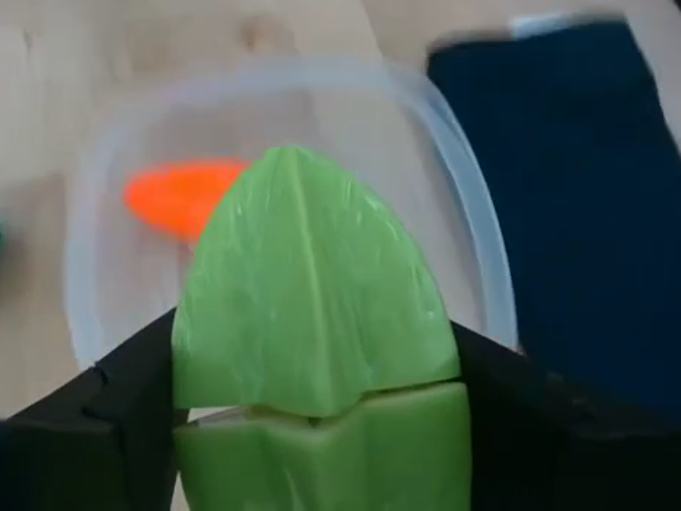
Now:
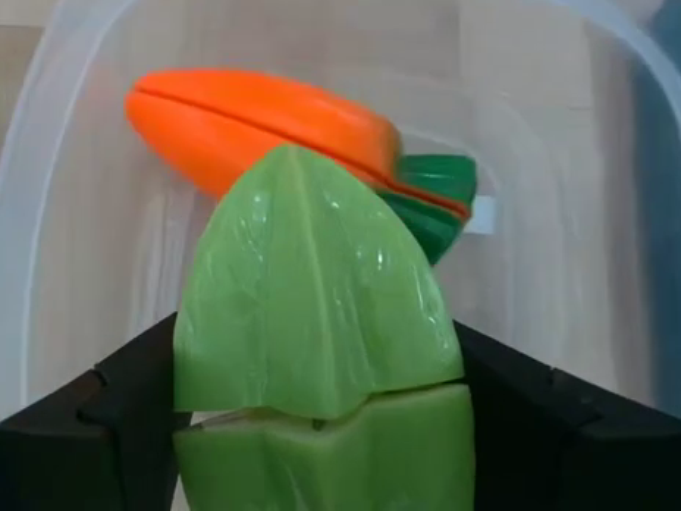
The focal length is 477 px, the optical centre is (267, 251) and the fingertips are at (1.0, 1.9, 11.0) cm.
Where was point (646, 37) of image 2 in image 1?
[431, 109]
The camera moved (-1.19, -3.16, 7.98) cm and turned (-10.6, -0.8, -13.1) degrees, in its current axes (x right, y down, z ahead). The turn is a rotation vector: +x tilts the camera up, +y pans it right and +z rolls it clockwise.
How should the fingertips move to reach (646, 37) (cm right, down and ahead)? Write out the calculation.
Same point in image 1: (431, 109)
Lens distortion: small
Corrected for the turn = (431, 109) rotated by (10.6, 0.8, 13.1) degrees = (491, 52)
Shift in x = 491 - 646 = -155 px
Pixels from centre = 491 - 267 = 224 px
Depth = (focal length · move right - pixels from centre · move ahead) / shift = (477 · (-1.19) - 224 · 7.98) / (-155) = (-567.63 - 1787.52) / (-155) = -2355.15 / (-155) = 15.2 cm
Right of the camera = (x - centre x) · depth / focal length = (646 - 267) · 15.2 / 477 = 12.1 cm
Down from the camera = (y - centre y) · depth / focal length = (37 - 251) · 15.2 / 477 = -6.8 cm
From the fingertips = (right, down, depth) - fingertips = (12.1, -6.8, 15.2) - (1.0, 1.9, 11.0) = (11.1, -8.7, 4.2) cm
Between the fingers? no
